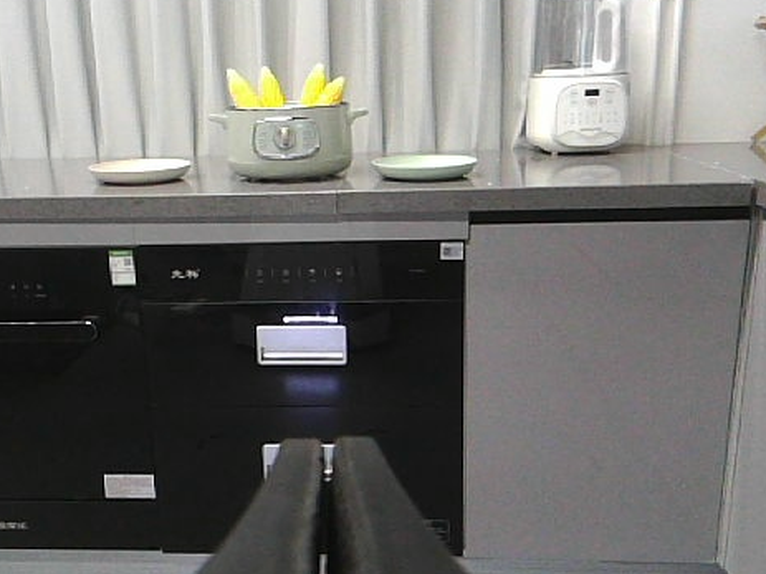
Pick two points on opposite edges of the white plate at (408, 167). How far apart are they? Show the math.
Actual size ≈ 17.7 cm
Endpoints: (374, 167), (472, 167)
Size in the image = 472 - 374 = 98 px
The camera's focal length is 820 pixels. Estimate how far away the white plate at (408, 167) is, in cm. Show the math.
Distance = focal length · actual size / size in the image = 820 · 17.7 / 98 = 148.1 cm
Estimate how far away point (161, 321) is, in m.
1.503
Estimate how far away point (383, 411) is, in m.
1.521
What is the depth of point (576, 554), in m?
1.575
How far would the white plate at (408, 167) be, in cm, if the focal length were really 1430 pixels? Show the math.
Distance = focal length · actual size / size in the image = 1430 · 17.7 / 98 = 258.3 cm
